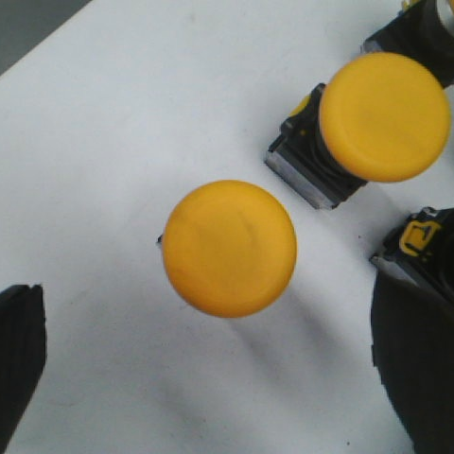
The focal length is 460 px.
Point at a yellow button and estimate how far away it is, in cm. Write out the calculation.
Position in the image: (231, 248)
Edges: (181, 200), (278, 297)
Size in the image = sqrt((278 - 181)**2 + (297 - 200)**2) = 137 px
Physical size ~ 3.8 cm
Depth = focal length * physical size / size in the image = 460 * 3.8 / 137 = 12.8 cm
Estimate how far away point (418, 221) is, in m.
0.18
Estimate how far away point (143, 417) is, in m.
0.19
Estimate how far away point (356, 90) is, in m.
0.13
